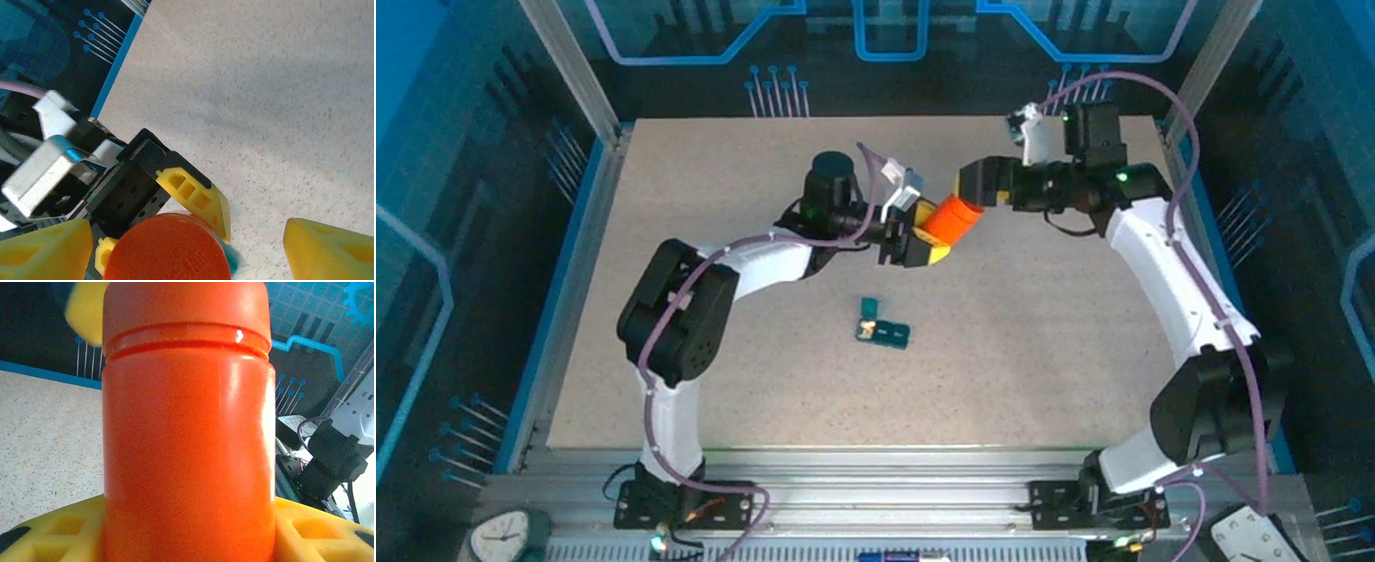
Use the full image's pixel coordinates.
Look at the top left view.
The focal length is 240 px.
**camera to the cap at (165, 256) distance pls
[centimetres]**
9.1 cm

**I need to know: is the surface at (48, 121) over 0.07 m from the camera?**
yes

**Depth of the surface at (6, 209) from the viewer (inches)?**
9.4 in

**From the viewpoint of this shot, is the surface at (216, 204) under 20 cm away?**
yes

